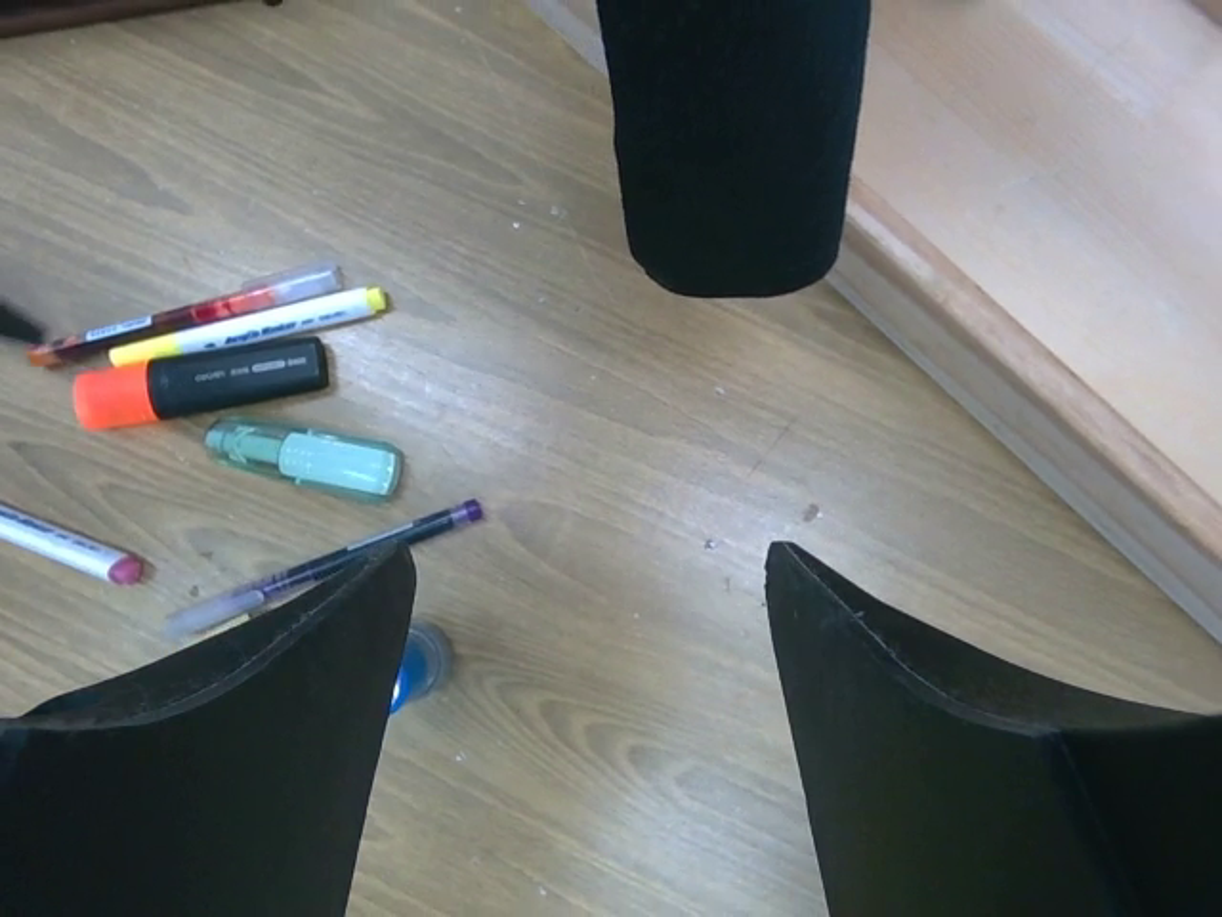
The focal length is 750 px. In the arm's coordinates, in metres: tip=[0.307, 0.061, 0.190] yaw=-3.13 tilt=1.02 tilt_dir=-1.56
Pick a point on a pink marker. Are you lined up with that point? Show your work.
Pink marker: at (111, 564)
Going straight down, the gripper lands at: (606, 570)
Offset right in the picture ≈ -0.210 m
Offset up in the picture ≈ 0.005 m
Picture right, in the arm's axes = (cos(yaw), sin(yaw)) = (cos(-3.13), sin(-3.13)) = (-1.000, -0.012)
Picture up, in the arm's axes = (-sin(yaw), cos(yaw)) = (0.012, -1.000)
Move = offset right × picture right + offset up × picture up = -0.210 × (-1.000, -0.012) + 0.005 × (0.012, -1.000) = (0.210, -0.002) m
Target = tip + move = (0.307, 0.061) + (0.210, -0.002) = (0.517, 0.059) m
Length of the move = √(0.210² + (-0.002)²) = 0.210 m
Lined up (within 0.02 m)? 0.210 ≥ 0.02, so no
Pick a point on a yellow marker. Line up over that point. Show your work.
Yellow marker: at (308, 316)
Going straight down, the gripper lands at: (606, 570)
Offset right in the picture ≈ -0.130 m
Offset up in the picture ≈ 0.114 m
Picture right, in the arm's axes = (cos(yaw), sin(yaw)) = (cos(-3.13), sin(-3.13)) = (-1.000, -0.012)
Picture up, in the arm's axes = (-sin(yaw), cos(yaw)) = (0.012, -1.000)
Move = offset right × picture right + offset up × picture up = -0.130 × (-1.000, -0.012) + 0.114 × (0.012, -1.000) = (0.131, -0.112) m
Target = tip + move = (0.307, 0.061) + (0.131, -0.112) = (0.438, -0.051) m
Length of the move = √(0.131² + (-0.112)²) = 0.172 m
Lined up already (within 0.02 m)? 0.172 ≥ 0.02, so no
